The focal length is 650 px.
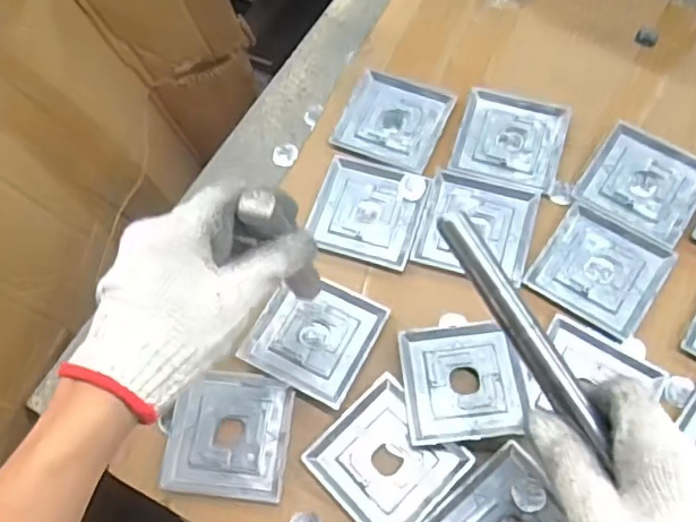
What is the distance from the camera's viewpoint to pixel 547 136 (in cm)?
57.7

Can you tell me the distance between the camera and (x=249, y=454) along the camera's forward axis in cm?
48.2

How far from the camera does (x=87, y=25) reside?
0.641 metres

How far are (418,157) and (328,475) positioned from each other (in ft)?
0.911

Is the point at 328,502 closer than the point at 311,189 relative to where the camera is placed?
Yes

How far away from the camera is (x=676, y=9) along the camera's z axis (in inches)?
24.90

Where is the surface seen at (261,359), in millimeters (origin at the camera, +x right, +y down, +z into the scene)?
(-66, 76, 505)

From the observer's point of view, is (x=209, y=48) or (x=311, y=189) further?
(x=209, y=48)

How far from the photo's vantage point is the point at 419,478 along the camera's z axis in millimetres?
467

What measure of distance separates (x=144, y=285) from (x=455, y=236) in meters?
0.178

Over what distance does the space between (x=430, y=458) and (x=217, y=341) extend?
195 millimetres

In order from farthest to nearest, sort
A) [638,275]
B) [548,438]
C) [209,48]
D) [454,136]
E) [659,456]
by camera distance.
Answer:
[209,48] → [454,136] → [638,275] → [548,438] → [659,456]

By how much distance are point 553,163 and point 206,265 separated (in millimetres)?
335

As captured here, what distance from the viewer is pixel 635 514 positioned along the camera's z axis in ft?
1.011

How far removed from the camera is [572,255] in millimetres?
531

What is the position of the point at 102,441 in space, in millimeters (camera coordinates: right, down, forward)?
(-131, 96, 349)

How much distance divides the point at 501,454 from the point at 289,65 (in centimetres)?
40.8

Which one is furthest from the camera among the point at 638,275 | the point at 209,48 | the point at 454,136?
the point at 209,48

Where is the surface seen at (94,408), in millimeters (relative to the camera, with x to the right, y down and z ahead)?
(-134, 77, 344)

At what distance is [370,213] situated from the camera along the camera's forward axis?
558 millimetres

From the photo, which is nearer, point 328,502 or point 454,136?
point 328,502

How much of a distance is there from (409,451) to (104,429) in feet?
0.723

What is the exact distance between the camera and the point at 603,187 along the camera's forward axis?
21.89 inches
